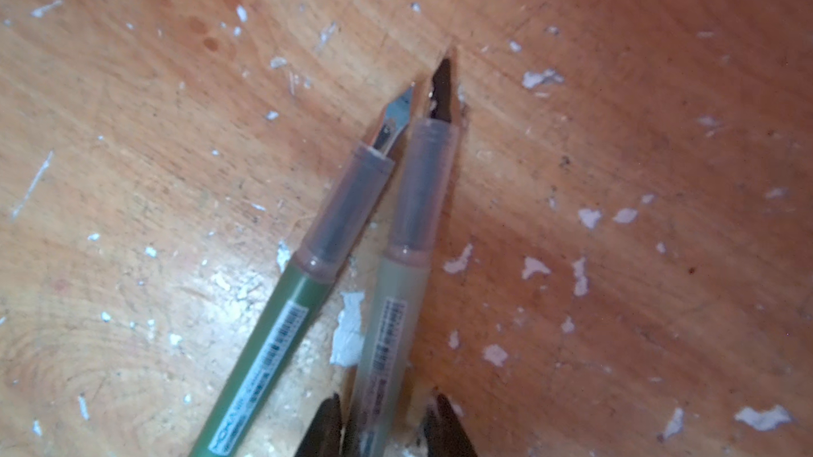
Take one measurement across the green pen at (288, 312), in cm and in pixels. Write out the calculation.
Real size ≈ 1.1 cm
Edges: (268, 301), (308, 324)
Apparent size = √((308 - 268)² + (324 - 301)²) = 46 px
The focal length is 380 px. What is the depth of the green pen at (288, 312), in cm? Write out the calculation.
Depth = focal length × real size / apparent size = 380 × 1.1 / 46 = 9.1 cm
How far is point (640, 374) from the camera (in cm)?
9.5
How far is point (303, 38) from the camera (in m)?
0.094
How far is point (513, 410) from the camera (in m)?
0.098
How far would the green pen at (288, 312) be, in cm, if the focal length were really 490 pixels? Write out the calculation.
Depth = focal length × real size / apparent size = 490 × 1.1 / 46 = 11.7 cm
